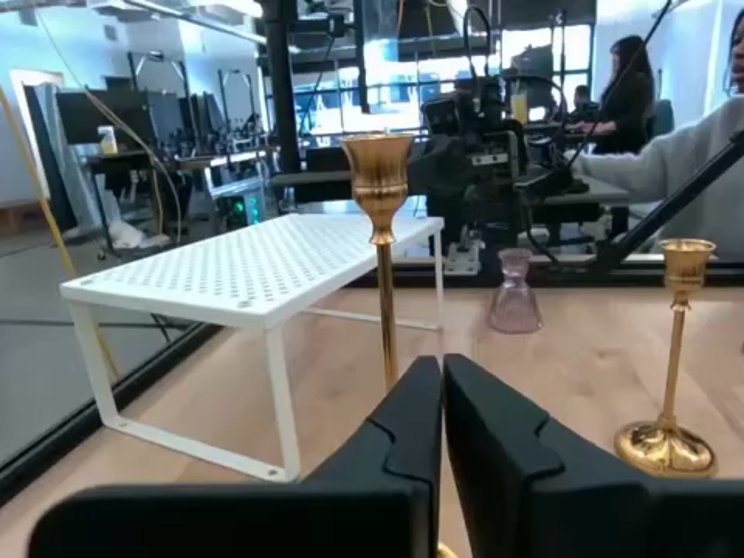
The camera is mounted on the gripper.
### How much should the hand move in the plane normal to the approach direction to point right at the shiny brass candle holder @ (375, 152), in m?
Aligning the claw with the shiny brass candle holder @ (375, 152) in the gripper's frame takes 0.015 m left and 0.037 m up.

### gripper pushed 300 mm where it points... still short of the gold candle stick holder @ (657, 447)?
No.

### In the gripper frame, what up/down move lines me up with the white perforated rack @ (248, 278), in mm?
In the end effector's frame, the vertical correction needed to align with the white perforated rack @ (248, 278) is 75 mm down.

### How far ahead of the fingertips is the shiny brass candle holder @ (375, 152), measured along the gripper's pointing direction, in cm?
Depth-wise, along the approach, the shiny brass candle holder @ (375, 152) lies in front of the fingers by 9.7 cm.

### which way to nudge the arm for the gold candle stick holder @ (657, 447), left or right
Relative to the gripper, the gold candle stick holder @ (657, 447) is on the right.

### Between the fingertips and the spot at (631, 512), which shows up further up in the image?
In the image, the fingertips appear further up.

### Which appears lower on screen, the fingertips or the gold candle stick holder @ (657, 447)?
The gold candle stick holder @ (657, 447) is lower in the picture.

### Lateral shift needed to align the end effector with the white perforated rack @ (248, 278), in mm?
The lateral shift required before the jaws line up with the white perforated rack @ (248, 278) is 121 mm left.

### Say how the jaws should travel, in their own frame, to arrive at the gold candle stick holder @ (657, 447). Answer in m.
Measured from the fingertips in the gripper's own frame, the gold candle stick holder @ (657, 447) lies 0.181 m right, 0.175 m down and 0.199 m forward.

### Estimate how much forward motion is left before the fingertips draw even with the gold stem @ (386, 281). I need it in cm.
Only counting the approach direction, the gold stem @ (386, 281) is forward of the fingertip plane by 10.8 cm.

